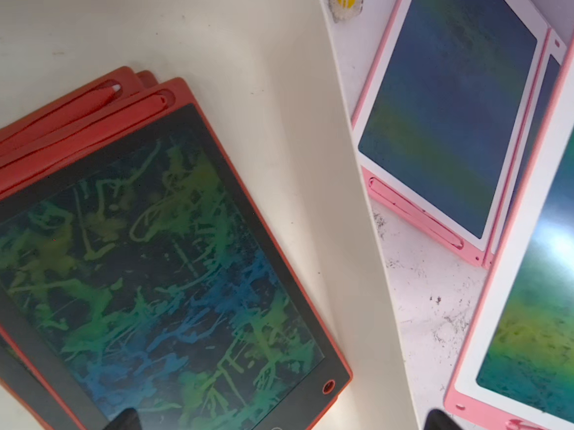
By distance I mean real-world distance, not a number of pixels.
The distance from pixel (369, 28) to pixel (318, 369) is 26.1 centimetres.
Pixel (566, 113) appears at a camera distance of 15.1 centimetres.
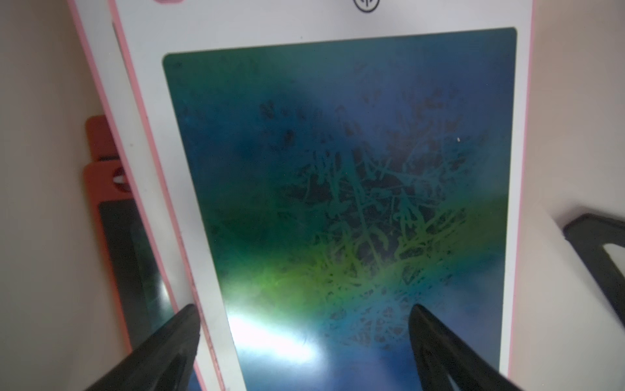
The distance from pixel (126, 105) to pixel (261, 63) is 4.9 centimetres.
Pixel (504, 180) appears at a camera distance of 12.9 centimetres.
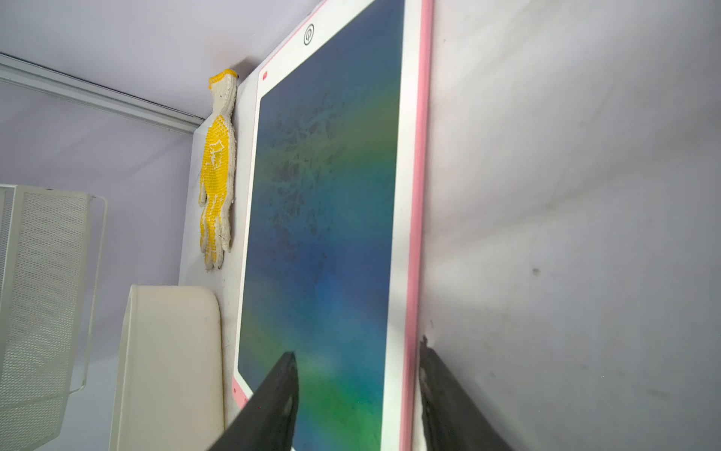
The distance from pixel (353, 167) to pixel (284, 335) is 11.7 centimetres.
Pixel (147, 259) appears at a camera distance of 51.4 centimetres.
